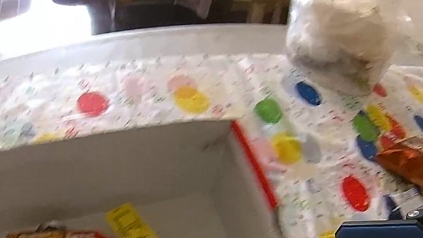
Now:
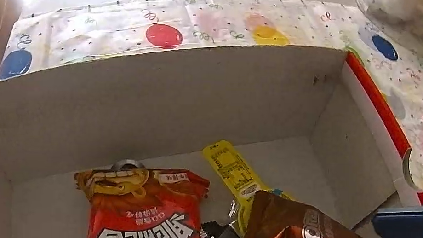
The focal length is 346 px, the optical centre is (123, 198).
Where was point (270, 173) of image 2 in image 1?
[169, 227]
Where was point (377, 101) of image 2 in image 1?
[255, 163]
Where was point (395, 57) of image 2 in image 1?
[318, 101]
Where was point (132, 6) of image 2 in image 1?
[68, 74]
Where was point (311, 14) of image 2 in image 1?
[235, 69]
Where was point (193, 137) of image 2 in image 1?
[103, 201]
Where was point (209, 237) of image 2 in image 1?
out of view
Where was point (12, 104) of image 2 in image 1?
out of view
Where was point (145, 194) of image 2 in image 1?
out of view
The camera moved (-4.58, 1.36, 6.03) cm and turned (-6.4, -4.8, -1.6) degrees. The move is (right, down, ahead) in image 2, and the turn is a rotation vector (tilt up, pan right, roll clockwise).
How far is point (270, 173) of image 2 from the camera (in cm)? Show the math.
In image 1: (169, 227)
Lens distortion: too large to triangulate
Depth ~ 26.9 cm
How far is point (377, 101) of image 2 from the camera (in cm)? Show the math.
In image 1: (255, 163)
Lens distortion: too large to triangulate
Depth ~ 17.4 cm
